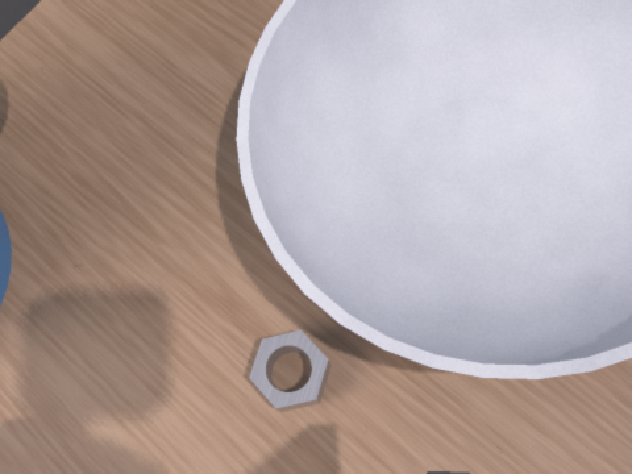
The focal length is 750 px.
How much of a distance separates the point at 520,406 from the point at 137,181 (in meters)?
0.133

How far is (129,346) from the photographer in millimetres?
220

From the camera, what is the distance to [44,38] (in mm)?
259

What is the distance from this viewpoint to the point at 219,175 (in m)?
0.235

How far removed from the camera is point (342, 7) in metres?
0.217

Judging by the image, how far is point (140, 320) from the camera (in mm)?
223

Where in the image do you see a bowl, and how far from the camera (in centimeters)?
(481, 174), 22.2 centimeters

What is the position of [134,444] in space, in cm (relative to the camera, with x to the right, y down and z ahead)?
(-5.2, 5.9, 21.1)

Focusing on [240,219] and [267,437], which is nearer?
[267,437]

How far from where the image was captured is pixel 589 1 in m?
0.217

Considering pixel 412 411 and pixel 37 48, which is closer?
pixel 412 411

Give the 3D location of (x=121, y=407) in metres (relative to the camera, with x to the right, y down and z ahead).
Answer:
(-0.056, 0.049, 0.215)

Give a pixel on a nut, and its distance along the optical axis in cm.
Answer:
(270, 358), 20.7 cm

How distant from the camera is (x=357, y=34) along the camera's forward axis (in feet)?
0.733

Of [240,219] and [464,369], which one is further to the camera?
[240,219]

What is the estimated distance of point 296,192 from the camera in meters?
0.209

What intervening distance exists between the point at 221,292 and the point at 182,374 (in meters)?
0.026

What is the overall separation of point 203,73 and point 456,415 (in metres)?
0.134

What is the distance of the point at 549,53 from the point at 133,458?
6.66 inches
